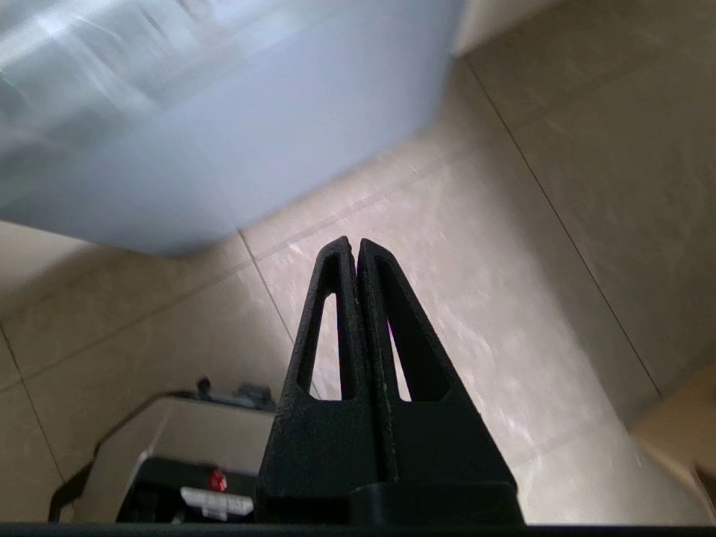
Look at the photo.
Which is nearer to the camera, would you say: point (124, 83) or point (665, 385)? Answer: point (124, 83)
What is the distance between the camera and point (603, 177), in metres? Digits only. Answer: 1.022
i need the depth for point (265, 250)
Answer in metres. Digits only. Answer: 1.040
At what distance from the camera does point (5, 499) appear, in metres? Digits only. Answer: 1.022
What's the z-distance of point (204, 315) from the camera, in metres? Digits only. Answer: 1.042
